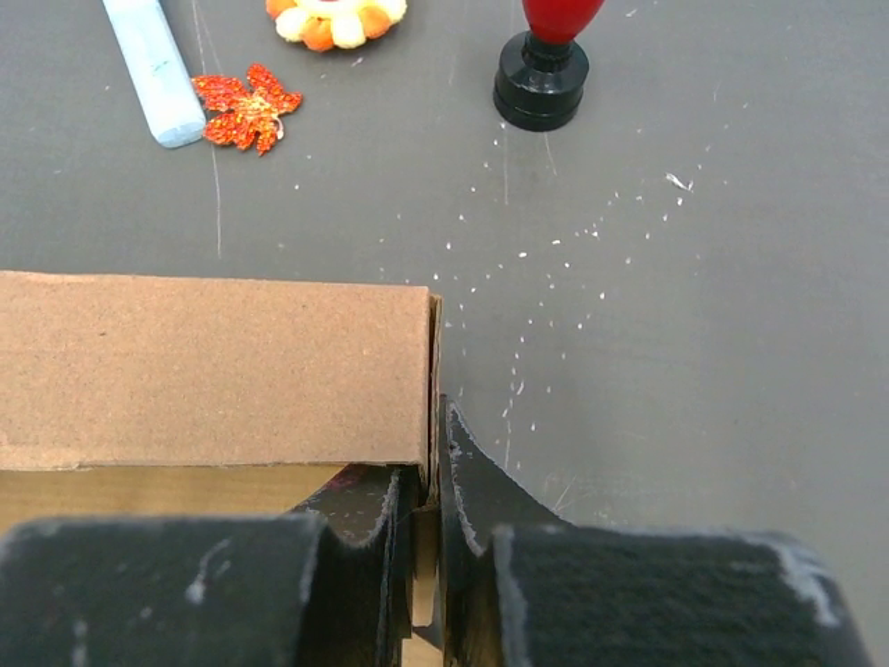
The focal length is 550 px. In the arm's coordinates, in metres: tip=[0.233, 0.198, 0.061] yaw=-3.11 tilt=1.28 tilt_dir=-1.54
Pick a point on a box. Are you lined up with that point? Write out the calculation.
Box: at (159, 395)
Where the gripper would land if lowered straight down: (430, 412)
Offset right in the picture: about -0.050 m
Offset up in the picture: about -0.010 m, ignoring height (the point only appears above the landing spot because of the viewpoint)
Picture right, in the arm's axes = (cos(yaw), sin(yaw)) = (cos(-3.11), sin(-3.11)) = (-1.000, -0.032)
Picture up, in the arm's axes = (-sin(yaw), cos(yaw)) = (0.032, -1.000)
Move = offset right * picture right + offset up * picture up = -0.050 * (-1.000, -0.032) + (-0.010) * (0.032, -1.000) = (0.050, 0.012) m
New position = tip + move = (0.233, 0.198) + (0.050, 0.012) = (0.283, 0.210) m
Distance to move = sqrt(0.050^2 + 0.012^2) = 0.051 m
Lined up (within 0.02 m)? 0.051 >= 0.02, so no
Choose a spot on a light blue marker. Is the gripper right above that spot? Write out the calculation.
Light blue marker: at (171, 107)
Where the gripper would land if lowered straight down: (430, 412)
Offset right in the picture: about -0.115 m
Offset up in the picture: about 0.143 m
Picture right, in the arm's axes = (cos(yaw), sin(yaw)) = (cos(-3.11), sin(-3.11)) = (-1.000, -0.032)
Picture up, in the arm's axes = (-sin(yaw), cos(yaw)) = (0.032, -1.000)
Move = offset right * picture right + offset up * picture up = -0.115 * (-1.000, -0.032) + 0.143 * (0.032, -1.000) = (0.120, -0.139) m
New position = tip + move = (0.233, 0.198) + (0.120, -0.139) = (0.353, 0.059) m
Distance to move = sqrt(0.120^2 + (-0.139)^2) = 0.184 m
Lined up (within 0.02 m)? 0.184 >= 0.02, so no
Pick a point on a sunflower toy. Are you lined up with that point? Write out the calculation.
Sunflower toy: at (322, 24)
Where the gripper would land if lowered straight down: (430, 412)
Offset right in the picture: about -0.052 m
Offset up in the picture: about 0.192 m
Picture right, in the arm's axes = (cos(yaw), sin(yaw)) = (cos(-3.11), sin(-3.11)) = (-1.000, -0.032)
Picture up, in the arm's axes = (-sin(yaw), cos(yaw)) = (0.032, -1.000)
Move = offset right * picture right + offset up * picture up = -0.052 * (-1.000, -0.032) + 0.192 * (0.032, -1.000) = (0.058, -0.190) m
New position = tip + move = (0.233, 0.198) + (0.058, -0.190) = (0.291, 0.008) m
Distance to move = sqrt(0.058^2 + (-0.190)^2) = 0.199 m
Lined up (within 0.02 m)? 0.199 >= 0.02, so no
